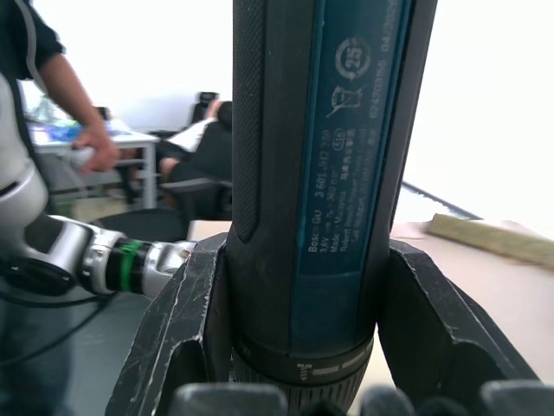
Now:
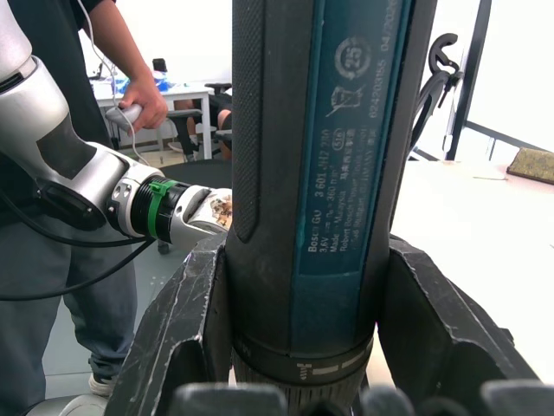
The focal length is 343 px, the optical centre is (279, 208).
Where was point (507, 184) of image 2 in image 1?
[427, 243]
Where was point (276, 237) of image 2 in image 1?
on the gripper
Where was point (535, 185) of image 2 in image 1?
[448, 243]
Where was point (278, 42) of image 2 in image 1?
on the gripper
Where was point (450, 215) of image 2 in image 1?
hidden
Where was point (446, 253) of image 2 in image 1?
hidden
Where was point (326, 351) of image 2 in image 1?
on the gripper
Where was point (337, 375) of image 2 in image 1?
on the gripper
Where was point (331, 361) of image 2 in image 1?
on the gripper
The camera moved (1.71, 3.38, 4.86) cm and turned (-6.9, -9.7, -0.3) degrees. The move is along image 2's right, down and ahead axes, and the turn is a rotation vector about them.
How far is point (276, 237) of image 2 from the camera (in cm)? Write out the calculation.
Match in image 1: it moves with the camera, so can't triangulate
Depth by eye ≈ 6.5 cm
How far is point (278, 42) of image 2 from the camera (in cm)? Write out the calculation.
Match in image 1: it moves with the camera, so can't triangulate
Depth by eye ≈ 5.5 cm
